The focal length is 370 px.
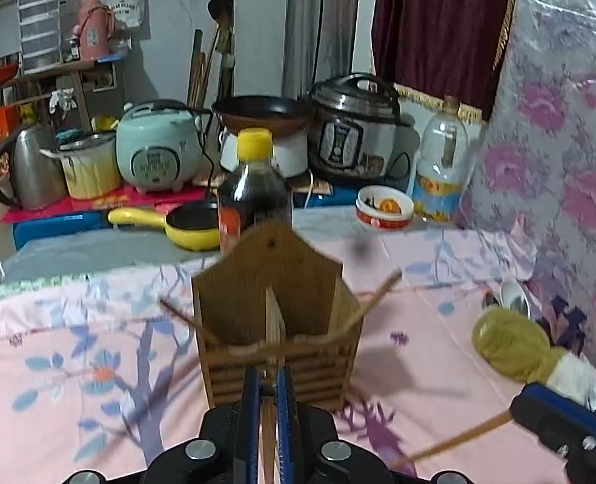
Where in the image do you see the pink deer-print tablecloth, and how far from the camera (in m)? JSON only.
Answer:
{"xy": [25, 447], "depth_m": 0.273}

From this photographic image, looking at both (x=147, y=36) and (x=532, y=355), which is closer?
(x=532, y=355)

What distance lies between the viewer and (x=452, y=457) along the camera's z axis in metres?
0.32

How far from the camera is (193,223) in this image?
0.68 m

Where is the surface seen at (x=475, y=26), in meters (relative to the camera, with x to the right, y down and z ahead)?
(0.365, -0.445, 0.603)

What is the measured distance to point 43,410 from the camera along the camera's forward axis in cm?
32.1

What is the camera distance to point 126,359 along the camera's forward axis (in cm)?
41.3

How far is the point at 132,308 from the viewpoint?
491 millimetres

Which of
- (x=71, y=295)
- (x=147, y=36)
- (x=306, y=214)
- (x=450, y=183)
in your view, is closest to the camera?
(x=71, y=295)

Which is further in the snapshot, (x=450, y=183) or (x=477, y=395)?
(x=450, y=183)

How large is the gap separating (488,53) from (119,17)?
1.97m

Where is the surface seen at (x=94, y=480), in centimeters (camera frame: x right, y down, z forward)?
(-4.0, 4.7, 5.5)

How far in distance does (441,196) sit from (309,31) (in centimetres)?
170.2

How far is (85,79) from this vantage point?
166.6cm

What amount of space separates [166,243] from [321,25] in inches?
68.81

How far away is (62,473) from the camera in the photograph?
0.26 metres

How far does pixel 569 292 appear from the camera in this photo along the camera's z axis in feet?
1.83

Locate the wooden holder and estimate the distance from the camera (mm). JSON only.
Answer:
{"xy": [276, 338], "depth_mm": 310}

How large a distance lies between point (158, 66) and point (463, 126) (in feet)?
6.51
